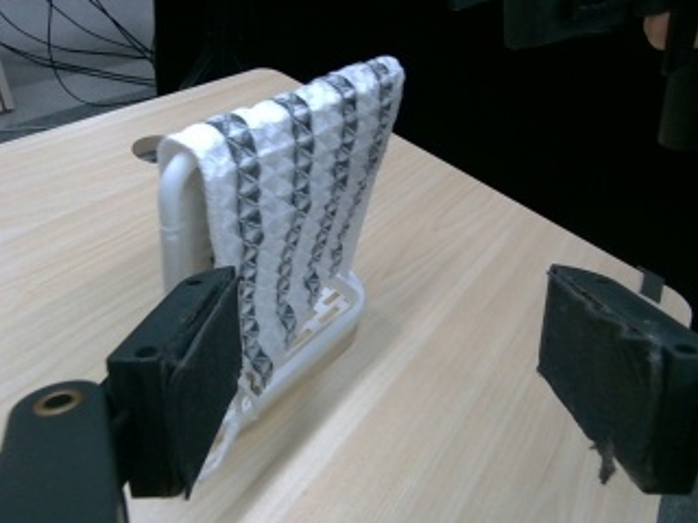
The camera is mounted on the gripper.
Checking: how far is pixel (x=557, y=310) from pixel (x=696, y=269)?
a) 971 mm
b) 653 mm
a
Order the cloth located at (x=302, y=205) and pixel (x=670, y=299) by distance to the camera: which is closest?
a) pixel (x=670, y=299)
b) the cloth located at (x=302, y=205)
b
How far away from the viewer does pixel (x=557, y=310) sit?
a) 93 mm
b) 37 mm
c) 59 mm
a
